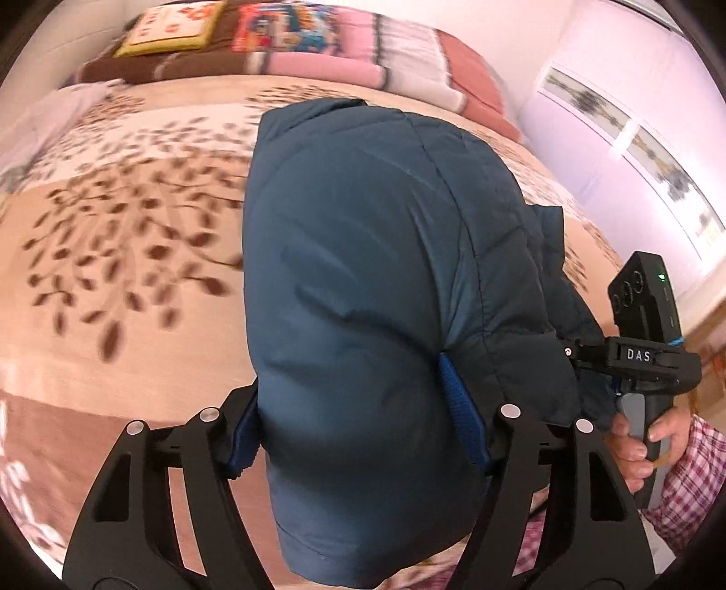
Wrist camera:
Depth check: which is nearer the camera, point (x=367, y=528) or point (x=274, y=92)? point (x=367, y=528)
Give a pixel on a dark blue puffy jacket, and its distance along the optical axis in metres. (x=363, y=272), 0.10 meters
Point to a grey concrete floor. There isn't a grey concrete floor in this view.
What's the camera's distance to point (x=260, y=188)? A rough figure will do. roughly 0.13 meters
